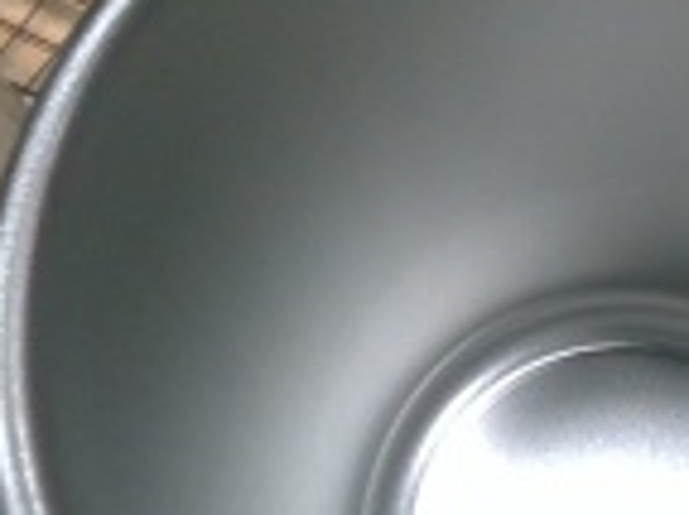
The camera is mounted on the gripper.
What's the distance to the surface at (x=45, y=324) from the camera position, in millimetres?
71 mm
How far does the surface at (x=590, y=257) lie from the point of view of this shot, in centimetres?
12.1 cm
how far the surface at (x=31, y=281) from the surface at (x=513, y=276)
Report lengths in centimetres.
6.5 cm
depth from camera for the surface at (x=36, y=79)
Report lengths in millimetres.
269 mm
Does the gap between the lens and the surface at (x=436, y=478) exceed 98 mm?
yes
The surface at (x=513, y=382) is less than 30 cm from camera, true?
yes
